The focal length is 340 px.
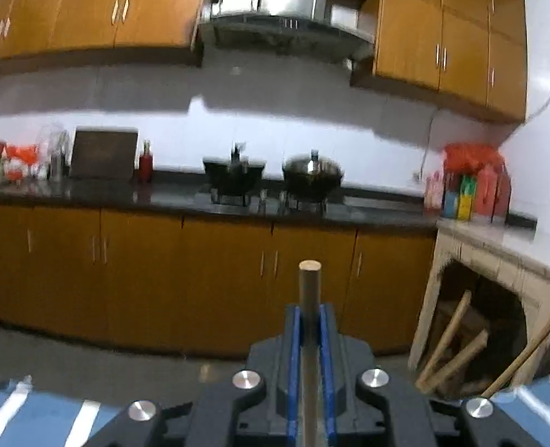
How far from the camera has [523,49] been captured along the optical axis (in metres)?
1.59

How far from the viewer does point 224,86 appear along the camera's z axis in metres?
1.83

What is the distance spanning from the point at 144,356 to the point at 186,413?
1.68 metres

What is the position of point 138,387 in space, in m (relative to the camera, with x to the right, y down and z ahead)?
(-0.613, 0.705, 1.263)

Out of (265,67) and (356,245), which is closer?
(356,245)

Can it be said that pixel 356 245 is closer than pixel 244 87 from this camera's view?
Yes

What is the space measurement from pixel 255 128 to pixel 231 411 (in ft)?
6.32

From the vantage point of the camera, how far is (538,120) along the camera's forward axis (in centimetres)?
157.2

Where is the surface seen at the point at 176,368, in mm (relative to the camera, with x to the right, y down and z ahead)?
(-481, 679, 1450)

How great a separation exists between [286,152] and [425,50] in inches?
39.25

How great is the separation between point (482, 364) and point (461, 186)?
1183mm

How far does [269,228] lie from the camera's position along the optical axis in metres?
1.44

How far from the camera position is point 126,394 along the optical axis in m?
1.20

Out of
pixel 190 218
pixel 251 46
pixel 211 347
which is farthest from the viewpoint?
pixel 251 46

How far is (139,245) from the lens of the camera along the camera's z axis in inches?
54.52

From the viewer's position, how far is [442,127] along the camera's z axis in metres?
2.01

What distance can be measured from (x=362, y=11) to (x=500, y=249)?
159.3cm

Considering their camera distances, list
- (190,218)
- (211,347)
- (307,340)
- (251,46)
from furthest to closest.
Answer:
(251,46) > (211,347) > (190,218) > (307,340)

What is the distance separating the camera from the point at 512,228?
63.29 inches

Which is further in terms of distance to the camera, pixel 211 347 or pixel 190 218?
pixel 211 347

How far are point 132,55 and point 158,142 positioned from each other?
536mm

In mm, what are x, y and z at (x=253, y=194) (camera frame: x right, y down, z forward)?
(-108, -145, 1707)

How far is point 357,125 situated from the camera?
6.421 feet
